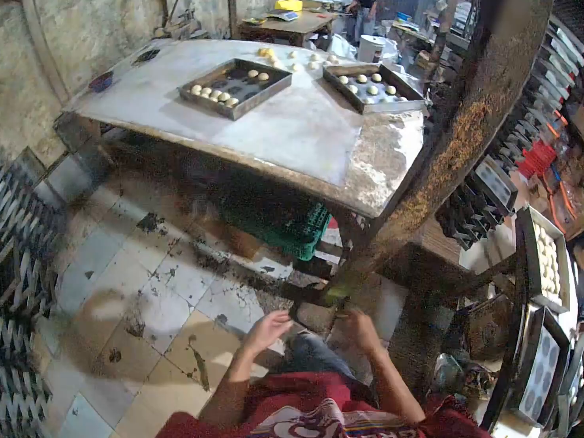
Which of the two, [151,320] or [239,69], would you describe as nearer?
[239,69]

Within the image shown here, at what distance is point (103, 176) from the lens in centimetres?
174.9

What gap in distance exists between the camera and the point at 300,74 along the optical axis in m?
1.154

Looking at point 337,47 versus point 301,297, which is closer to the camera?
point 301,297

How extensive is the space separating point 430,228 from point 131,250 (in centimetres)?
233.2

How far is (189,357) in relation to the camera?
118.9 cm

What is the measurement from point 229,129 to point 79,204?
2135 mm

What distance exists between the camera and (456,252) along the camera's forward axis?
165.7cm

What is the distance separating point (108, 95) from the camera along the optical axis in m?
1.113

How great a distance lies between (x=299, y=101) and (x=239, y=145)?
386 millimetres

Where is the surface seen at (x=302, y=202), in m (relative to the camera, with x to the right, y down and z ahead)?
(0.062, -0.097, 1.414)

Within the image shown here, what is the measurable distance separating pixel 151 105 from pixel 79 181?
1550 mm

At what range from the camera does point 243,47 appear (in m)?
1.341

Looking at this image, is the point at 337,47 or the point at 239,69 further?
the point at 337,47

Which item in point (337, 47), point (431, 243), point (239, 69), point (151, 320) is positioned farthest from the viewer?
point (337, 47)

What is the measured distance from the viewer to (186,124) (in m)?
0.933

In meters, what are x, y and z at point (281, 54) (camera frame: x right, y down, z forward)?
(-0.048, -1.003, 1.238)

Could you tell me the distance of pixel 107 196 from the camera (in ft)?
5.944

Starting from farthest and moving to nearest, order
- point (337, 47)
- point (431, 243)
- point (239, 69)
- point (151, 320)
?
point (337, 47) → point (431, 243) → point (151, 320) → point (239, 69)

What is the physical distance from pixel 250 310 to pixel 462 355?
4.263ft

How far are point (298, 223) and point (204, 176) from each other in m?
0.782

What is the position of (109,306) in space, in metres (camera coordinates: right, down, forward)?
(-1.287, 0.628, 1.286)

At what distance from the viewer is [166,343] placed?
1.241 m
